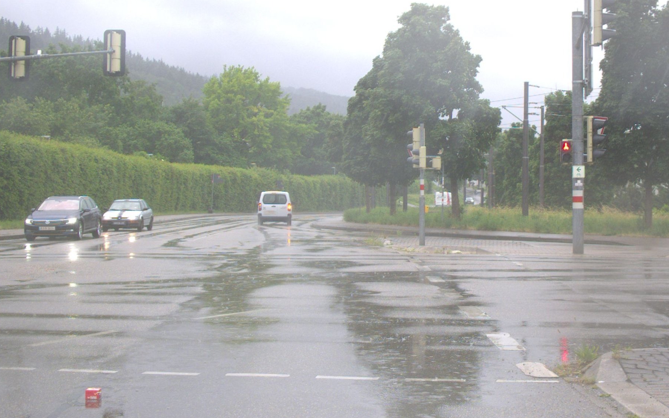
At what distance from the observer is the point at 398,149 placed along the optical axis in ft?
178

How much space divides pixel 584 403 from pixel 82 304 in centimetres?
902

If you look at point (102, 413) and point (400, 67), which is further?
point (400, 67)

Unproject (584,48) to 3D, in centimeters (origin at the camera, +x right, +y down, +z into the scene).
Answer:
(625, -399, 3166)

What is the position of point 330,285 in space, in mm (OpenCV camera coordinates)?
(-52, 1172, 19524)

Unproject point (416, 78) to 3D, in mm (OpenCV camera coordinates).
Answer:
(3439, -5410, 52899)

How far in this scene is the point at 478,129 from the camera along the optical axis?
51796 mm

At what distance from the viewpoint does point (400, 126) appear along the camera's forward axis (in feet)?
175

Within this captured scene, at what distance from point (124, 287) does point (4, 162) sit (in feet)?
117

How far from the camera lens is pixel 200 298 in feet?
57.6

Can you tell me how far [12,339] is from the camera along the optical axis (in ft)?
41.3

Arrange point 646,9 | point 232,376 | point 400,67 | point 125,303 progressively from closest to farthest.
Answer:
point 232,376 < point 125,303 < point 646,9 < point 400,67

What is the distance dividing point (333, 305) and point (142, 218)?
123 ft

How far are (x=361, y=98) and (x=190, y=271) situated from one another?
4258cm

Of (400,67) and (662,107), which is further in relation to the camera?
(400,67)

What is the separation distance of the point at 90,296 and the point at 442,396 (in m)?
9.35

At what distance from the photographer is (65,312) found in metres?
15.5

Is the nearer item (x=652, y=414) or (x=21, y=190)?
(x=652, y=414)

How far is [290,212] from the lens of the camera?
66.6 meters

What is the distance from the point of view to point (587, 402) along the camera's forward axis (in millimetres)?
8942

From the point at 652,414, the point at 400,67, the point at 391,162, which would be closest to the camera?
the point at 652,414

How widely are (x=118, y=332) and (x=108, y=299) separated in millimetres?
3895

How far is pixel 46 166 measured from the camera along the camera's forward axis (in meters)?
57.1
